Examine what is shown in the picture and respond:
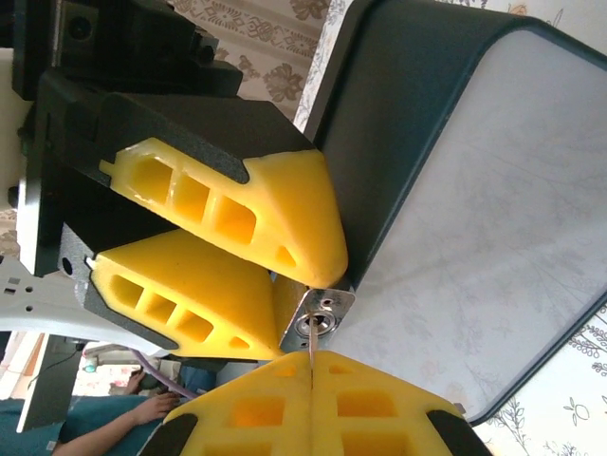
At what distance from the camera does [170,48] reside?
0.113m

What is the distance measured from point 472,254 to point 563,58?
2.37 inches

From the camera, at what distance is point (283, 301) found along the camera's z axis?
11.2 centimetres

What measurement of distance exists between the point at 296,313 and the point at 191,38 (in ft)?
0.297

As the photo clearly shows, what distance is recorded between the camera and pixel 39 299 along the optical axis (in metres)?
0.354

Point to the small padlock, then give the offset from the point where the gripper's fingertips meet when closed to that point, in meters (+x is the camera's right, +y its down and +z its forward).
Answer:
(318,321), offset (0.002, -0.009, 0.012)

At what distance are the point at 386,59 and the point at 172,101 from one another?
0.061 m

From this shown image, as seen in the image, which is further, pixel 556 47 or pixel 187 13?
pixel 187 13

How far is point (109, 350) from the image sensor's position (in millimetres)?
1316

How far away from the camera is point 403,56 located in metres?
0.100

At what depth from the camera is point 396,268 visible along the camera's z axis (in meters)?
0.116

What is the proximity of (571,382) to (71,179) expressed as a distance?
0.212 m

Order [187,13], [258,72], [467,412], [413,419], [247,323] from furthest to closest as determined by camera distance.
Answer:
1. [258,72]
2. [187,13]
3. [467,412]
4. [247,323]
5. [413,419]

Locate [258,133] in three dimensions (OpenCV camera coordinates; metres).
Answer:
(-0.013, -0.025, 0.099)

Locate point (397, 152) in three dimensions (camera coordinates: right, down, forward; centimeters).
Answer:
(2.4, -2.0, 9.8)

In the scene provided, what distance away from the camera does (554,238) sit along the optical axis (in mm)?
123

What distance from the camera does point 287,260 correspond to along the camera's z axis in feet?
0.305

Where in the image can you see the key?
[311,348]

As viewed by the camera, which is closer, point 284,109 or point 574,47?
point 574,47
